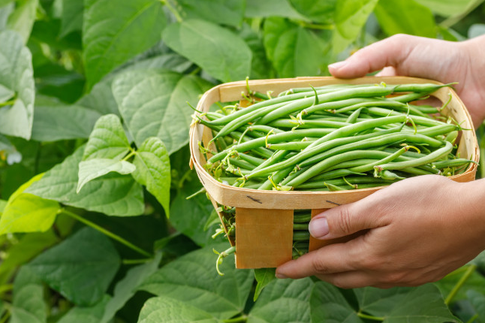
how far away is the wooden basket near 278,205 from the green leaf near 117,22
(Unit: millimeters) Reply in plain English.
=> Straight line: 305 millimetres.
How much distance separates the camera from the wooden basket near 278,205 in millimeters? Reply in plain English.
=> That's 498 millimetres.
Give an estimate of the distance between the spot at pixel 340,212 and the pile of green beans near 330,137. (Unit: millimeters) Reply in plain English.
=> Approximately 61 millimetres.
I want to know how far the pile of green beans near 330,137 is from the camera. (Unit: millimeters) Reply in plain English.
=> 533 millimetres from the camera.
Need depth of the green leaf near 117,22 from the camera. (Unit: millimeters) Reply in plain English.
=> Estimated at 701 millimetres.
Of the spot at pixel 60,86 and the spot at pixel 235,194, which sits deeper in the scene? Reply in plain English.
=> The farther one is the spot at pixel 60,86.
distance camera the spot at pixel 293,173
(Unit: millimeters) Reply in plain English.
=> It's about 521 millimetres away.
depth of the spot at pixel 340,212
(Unit: millimeters) Reply in plain English.
=> About 504 millimetres.
